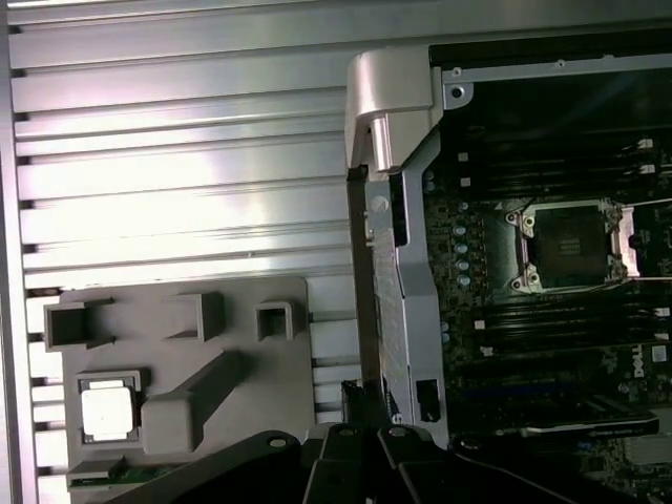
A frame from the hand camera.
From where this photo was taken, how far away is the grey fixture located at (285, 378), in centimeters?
36.0 cm
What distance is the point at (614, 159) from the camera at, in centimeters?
34.2 cm
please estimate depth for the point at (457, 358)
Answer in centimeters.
34.4 cm
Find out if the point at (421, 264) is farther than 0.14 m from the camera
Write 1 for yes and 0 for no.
1
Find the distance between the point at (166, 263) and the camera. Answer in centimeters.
36.8 cm
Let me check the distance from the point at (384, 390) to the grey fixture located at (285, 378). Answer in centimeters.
8.6 cm
